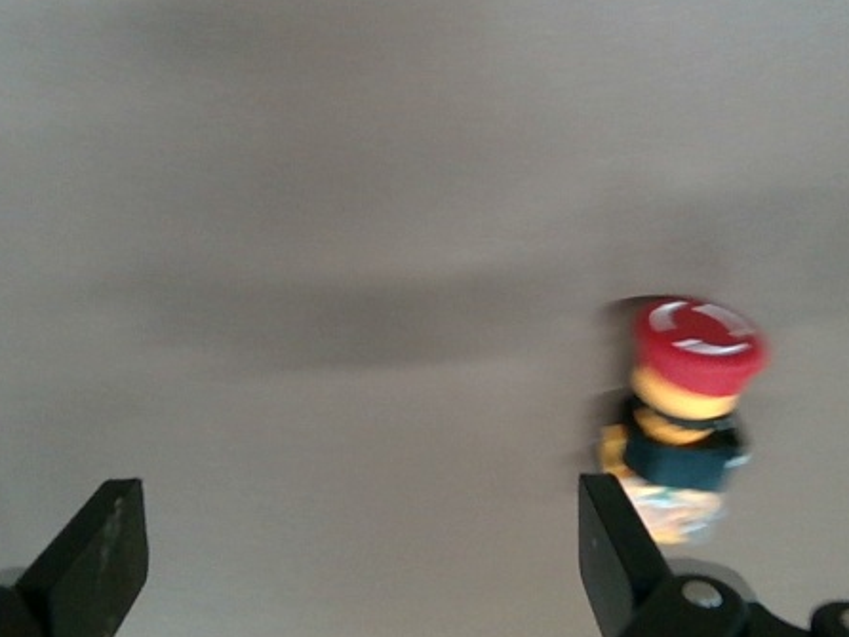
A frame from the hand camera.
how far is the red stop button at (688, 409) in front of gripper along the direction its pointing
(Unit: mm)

57 mm forward.

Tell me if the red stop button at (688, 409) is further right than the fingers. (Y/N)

Y.

